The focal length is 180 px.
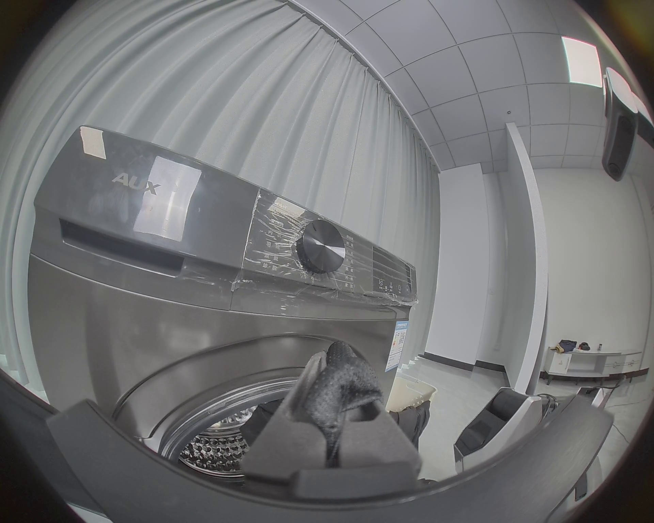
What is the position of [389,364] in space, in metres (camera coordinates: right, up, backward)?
(0.135, -0.221, -0.334)

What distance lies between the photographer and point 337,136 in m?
0.965

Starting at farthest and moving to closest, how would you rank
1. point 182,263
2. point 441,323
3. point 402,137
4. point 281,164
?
point 441,323
point 402,137
point 281,164
point 182,263

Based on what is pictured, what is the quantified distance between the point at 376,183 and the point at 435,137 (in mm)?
1659

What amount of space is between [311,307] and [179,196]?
0.171 metres

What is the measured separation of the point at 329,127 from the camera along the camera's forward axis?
921mm

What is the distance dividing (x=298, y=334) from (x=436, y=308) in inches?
98.06

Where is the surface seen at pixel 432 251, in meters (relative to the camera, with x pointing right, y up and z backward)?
(1.306, 0.130, -1.993)

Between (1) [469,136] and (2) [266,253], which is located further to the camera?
(1) [469,136]

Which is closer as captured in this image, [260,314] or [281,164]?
[260,314]

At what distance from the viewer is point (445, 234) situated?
2184 mm

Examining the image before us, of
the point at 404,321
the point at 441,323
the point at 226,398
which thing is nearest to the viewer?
the point at 226,398

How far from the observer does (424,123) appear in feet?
5.508

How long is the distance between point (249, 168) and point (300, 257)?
0.683 metres

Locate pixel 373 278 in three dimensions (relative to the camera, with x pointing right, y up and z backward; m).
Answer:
(0.074, -0.026, -0.270)

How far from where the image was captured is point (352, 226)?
1.046 m

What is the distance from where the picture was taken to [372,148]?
1.187 meters

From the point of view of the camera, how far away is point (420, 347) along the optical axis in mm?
1964

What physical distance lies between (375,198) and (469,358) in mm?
2240

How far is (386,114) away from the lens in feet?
4.523

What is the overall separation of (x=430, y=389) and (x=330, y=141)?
146.2 cm

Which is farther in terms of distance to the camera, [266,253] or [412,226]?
[412,226]

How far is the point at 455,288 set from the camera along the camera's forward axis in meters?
1.972
